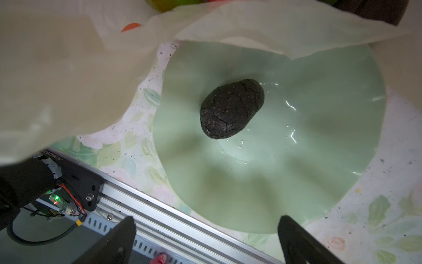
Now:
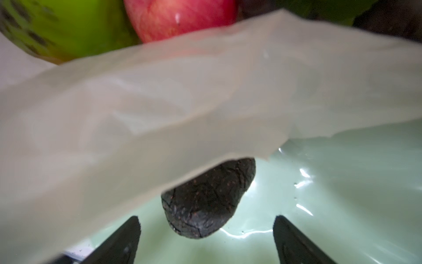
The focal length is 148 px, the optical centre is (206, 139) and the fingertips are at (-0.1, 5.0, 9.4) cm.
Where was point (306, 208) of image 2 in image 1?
[293, 138]
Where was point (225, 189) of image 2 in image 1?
[247, 99]
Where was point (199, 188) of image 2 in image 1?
[231, 96]
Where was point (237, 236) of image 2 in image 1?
[241, 165]
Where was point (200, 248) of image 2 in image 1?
[214, 168]
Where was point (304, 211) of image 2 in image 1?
[291, 140]
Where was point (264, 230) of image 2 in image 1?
[261, 160]
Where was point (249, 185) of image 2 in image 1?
[259, 107]
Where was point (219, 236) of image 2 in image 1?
[228, 163]
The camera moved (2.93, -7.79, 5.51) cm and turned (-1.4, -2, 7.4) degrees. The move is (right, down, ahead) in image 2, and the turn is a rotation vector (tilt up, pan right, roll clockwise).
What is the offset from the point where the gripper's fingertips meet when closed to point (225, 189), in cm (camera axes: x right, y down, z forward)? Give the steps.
Match in image 1: (247, 99)
Lens distortion: small, but non-square pixels can throw off triangulation
Estimated depth ≈ 9.6 cm
Right of the camera ≈ 1.2 cm
Down from the camera ≈ 3.0 cm
Offset = (right, down, depth) - fingertips = (1.2, 3.0, 9.6) - (-0.1, 5.0, 9.4) = (1.3, -2.0, 0.2) cm
Would closing now pinch that exact spot? maybe
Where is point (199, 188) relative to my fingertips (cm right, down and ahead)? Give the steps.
Match in image 1: (231, 96)
Lens distortion: small
Corrected for the turn = (231, 96) rotated by (1.4, 2, -7.4) degrees = (230, 89)
Parallax in y = 89 - 188 = -99 px
Pixels from centre = 89 - 139 = -50 px
Depth = (focal length * move down - pixels from centre * move ahead) / parallax = (148 * (-7.79) - (-50) * 5.51) / (-99) = (-1152.92 - (-275.5)) / (-99) = -877.42 / (-99) = 8.9 cm
Right of the camera ≈ -0.4 cm
Down from the camera ≈ 2.7 cm
Offset = (right, down, depth) - fingertips = (-0.4, 2.7, 8.9) - (-0.1, 5.0, 9.4) = (-0.3, -2.3, -0.5) cm
Would closing now pinch that exact spot? no
